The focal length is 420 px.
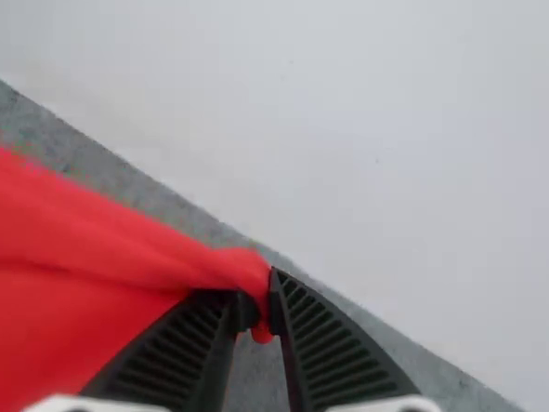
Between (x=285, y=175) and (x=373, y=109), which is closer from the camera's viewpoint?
(x=373, y=109)

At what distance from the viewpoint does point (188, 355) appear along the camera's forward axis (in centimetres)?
9.2

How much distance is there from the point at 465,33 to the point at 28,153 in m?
0.272

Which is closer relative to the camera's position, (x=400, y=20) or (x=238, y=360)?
(x=400, y=20)

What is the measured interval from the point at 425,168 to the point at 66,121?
25.1cm

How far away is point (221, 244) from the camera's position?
320 mm

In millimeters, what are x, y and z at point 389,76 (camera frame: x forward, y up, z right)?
(247, 77, 68)

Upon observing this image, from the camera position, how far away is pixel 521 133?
246 mm

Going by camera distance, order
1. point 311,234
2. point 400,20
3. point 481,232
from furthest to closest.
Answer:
point 311,234
point 481,232
point 400,20

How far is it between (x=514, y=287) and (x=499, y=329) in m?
0.054

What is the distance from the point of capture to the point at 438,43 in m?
0.230

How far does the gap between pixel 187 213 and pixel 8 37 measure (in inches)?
6.40

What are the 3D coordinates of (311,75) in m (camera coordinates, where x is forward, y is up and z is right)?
(0.258, 0.080, 0.023)

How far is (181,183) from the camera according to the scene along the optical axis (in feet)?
1.058

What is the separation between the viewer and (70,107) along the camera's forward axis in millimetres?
298

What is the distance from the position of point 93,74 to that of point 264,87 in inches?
4.55

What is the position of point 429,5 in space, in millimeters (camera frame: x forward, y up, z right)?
(220, 106, 82)

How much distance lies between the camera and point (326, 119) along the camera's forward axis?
27.3 cm

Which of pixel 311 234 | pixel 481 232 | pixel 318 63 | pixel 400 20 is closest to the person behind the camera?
pixel 400 20

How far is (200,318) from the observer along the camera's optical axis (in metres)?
0.107

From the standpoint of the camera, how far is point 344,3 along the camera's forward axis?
0.230 metres

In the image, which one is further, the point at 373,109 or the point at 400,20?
the point at 373,109

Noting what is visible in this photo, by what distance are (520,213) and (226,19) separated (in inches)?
8.94
